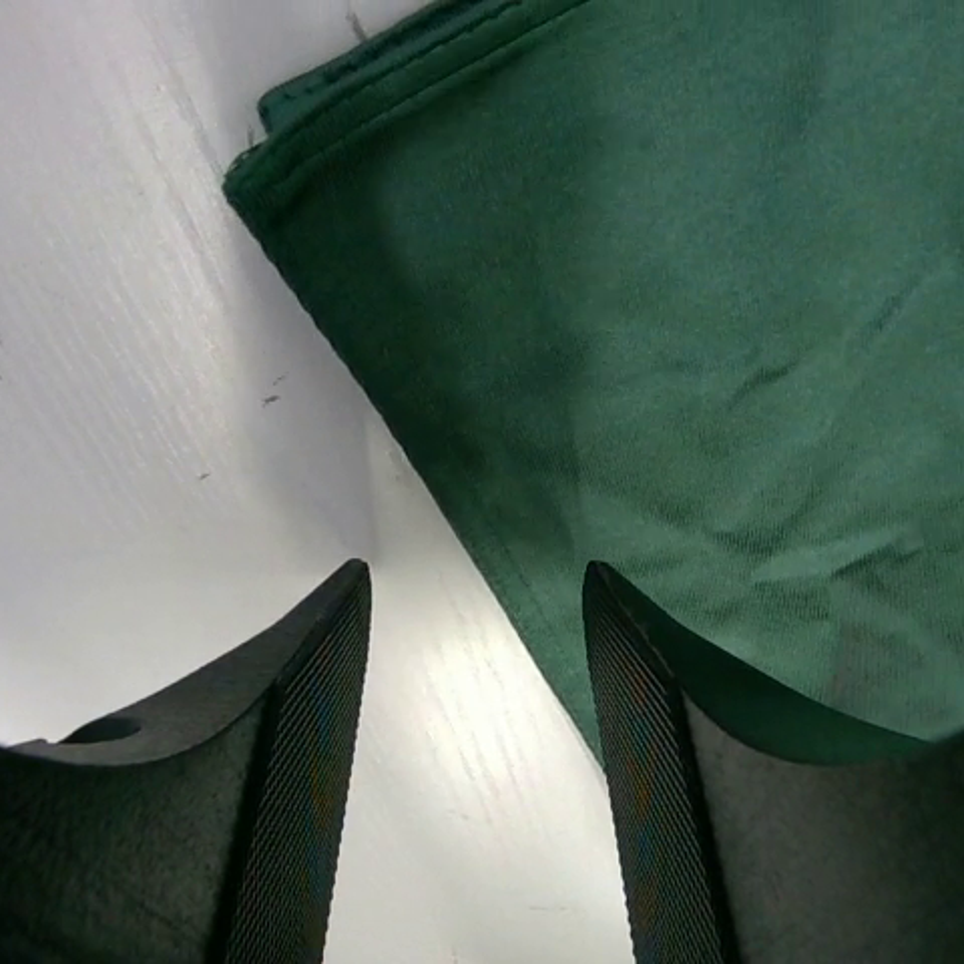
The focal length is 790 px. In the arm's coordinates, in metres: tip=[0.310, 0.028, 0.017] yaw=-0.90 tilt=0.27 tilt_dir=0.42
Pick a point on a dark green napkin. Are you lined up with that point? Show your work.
Dark green napkin: pixel (728, 300)
Where the gripper would land: (471, 555)
Error right in the image ~ 0.042 m
Error up in the image ~ 0.052 m
Image right, in the arm's axes = (cos(yaw), sin(yaw)) = (cos(-0.90), sin(-0.90)) = (0.622, -0.783)
Image up, in the arm's axes = (-sin(yaw), cos(yaw)) = (0.783, 0.622)
Move = error right * image right + error up * image up = 0.042 * (0.622, -0.783) + 0.052 * (0.783, 0.622) = (0.067, -0.001) m
Goal = tip + move = (0.310, 0.028) + (0.067, -0.001) = (0.377, 0.027) m
Length of the move = sqrt(0.067**2 + (-0.001)**2) = 0.067 m
Lined up (within 0.02 m)? 0.067 >= 0.02, so no
